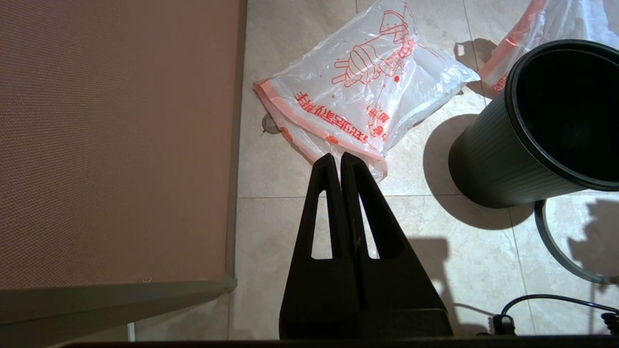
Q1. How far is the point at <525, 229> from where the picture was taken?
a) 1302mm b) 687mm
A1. b

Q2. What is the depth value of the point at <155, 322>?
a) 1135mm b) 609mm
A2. b

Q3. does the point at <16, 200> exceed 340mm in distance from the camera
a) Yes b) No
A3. b

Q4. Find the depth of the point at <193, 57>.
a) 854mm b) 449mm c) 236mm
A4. b

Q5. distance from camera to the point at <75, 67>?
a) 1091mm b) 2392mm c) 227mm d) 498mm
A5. c

